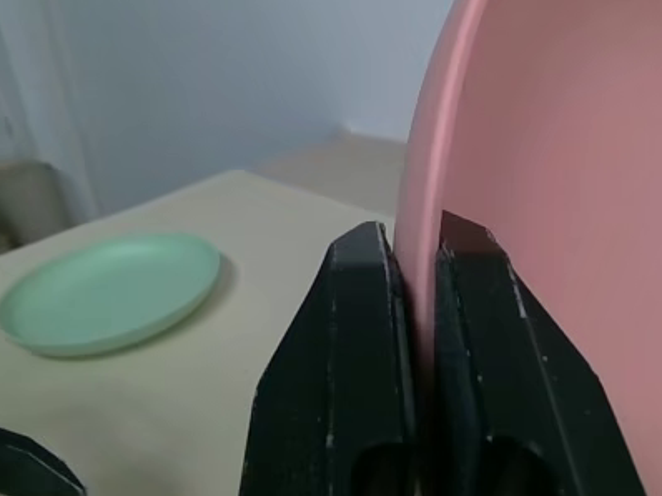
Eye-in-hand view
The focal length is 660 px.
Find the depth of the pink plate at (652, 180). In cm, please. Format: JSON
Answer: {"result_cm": 15.0}
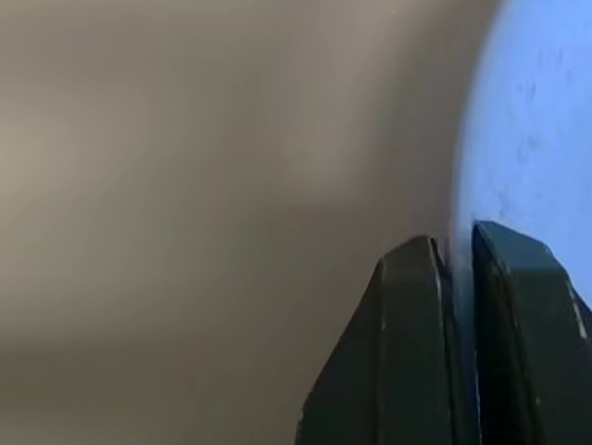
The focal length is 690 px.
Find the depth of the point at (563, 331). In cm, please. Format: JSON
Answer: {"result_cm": 6.8}
